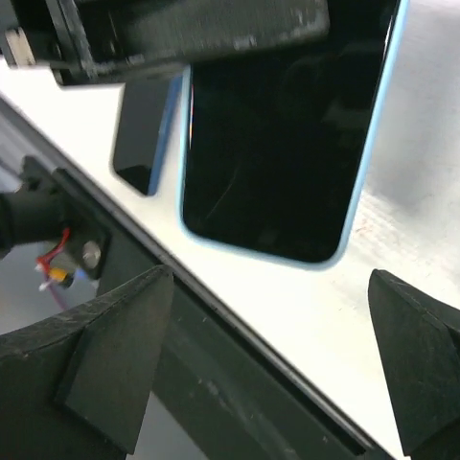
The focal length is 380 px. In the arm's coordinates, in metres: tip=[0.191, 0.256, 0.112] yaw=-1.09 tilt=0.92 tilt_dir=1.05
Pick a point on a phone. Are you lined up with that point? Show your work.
Phone: pixel (280, 134)
Going straight down, the gripper lands at: (290, 269)
Error right in the image: about 0.000 m
Error up in the image: about 0.055 m
Image right, in the arm's axes = (cos(yaw), sin(yaw)) = (cos(-1.09), sin(-1.09)) = (0.462, -0.887)
Image up, in the arm's axes = (-sin(yaw), cos(yaw)) = (0.887, 0.462)
Move = error right * image right + error up * image up = 0.000 * (0.462, -0.887) + 0.055 * (0.887, 0.462) = (0.049, 0.025) m
Goal = tip + move = (0.191, 0.256) + (0.049, 0.025) = (0.240, 0.281) m
Distance to move = sqrt(0.049^2 + 0.025^2) = 0.055 m
Lined up (within 0.02 m)? 0.055 >= 0.02, so no
